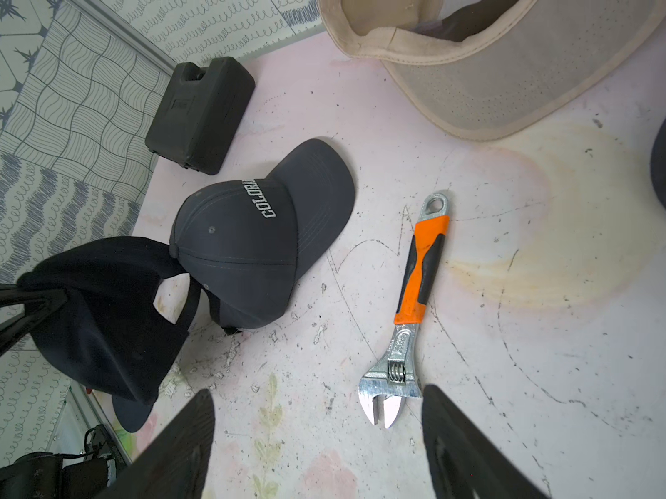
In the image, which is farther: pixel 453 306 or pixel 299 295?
pixel 299 295

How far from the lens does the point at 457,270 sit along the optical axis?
256 mm

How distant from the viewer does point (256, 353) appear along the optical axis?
1.162 ft

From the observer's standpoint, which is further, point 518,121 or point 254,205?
point 254,205

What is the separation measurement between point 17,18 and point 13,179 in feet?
0.917

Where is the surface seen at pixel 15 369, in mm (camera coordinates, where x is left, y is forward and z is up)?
(670, 544, -235)

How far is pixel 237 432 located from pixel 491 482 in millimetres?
352

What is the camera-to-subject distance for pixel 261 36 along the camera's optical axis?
53.2 centimetres

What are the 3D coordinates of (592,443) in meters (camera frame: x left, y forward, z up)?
(-0.164, 0.193, -0.115)

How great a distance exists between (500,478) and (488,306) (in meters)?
0.195

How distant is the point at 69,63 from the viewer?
1.776ft

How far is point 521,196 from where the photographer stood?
9.67 inches

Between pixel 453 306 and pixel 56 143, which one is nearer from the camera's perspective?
pixel 453 306

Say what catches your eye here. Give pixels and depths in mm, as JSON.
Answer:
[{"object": "grey COLORADO cap", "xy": [245, 242], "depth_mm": 292}]

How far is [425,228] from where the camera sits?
26.8 centimetres

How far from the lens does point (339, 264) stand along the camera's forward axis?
32.3 centimetres

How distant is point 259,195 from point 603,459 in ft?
1.110

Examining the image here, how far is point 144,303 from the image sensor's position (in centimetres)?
29.4
